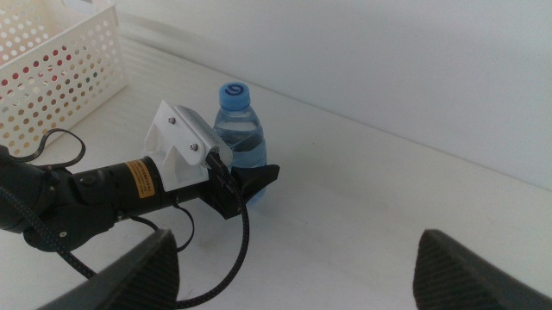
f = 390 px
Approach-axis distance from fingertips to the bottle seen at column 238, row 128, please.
around 30.3 cm

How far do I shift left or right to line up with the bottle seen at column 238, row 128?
4.7 cm left

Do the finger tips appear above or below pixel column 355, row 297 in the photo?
above

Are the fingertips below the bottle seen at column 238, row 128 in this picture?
yes

